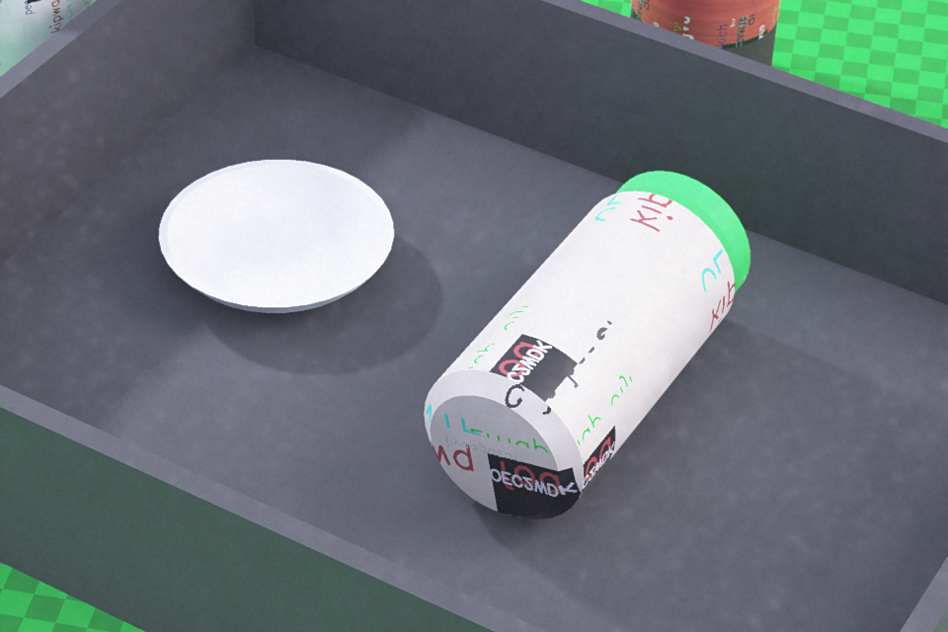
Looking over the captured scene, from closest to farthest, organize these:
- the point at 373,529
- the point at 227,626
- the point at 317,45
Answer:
1. the point at 227,626
2. the point at 373,529
3. the point at 317,45

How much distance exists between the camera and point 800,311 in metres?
1.00

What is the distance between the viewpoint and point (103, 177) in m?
1.05

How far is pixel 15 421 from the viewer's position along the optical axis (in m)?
0.84

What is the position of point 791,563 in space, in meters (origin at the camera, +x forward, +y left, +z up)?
(0.899, -0.107, -0.084)

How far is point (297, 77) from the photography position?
110.2 centimetres

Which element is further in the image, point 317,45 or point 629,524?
point 317,45

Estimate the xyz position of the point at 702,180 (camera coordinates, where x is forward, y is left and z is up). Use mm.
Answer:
(1032, -89, 53)

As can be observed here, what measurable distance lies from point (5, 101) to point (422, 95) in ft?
0.62

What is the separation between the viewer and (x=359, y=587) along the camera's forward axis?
79.7 centimetres

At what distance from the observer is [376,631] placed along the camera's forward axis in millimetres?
805

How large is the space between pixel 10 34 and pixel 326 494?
24.7 cm

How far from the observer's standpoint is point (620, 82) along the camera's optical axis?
1025mm

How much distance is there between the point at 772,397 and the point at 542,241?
0.389 feet

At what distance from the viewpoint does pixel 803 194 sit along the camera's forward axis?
1010 mm

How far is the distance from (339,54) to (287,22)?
2.6 centimetres

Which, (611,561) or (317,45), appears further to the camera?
(317,45)

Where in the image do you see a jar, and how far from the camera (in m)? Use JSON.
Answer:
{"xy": [588, 346], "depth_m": 0.891}
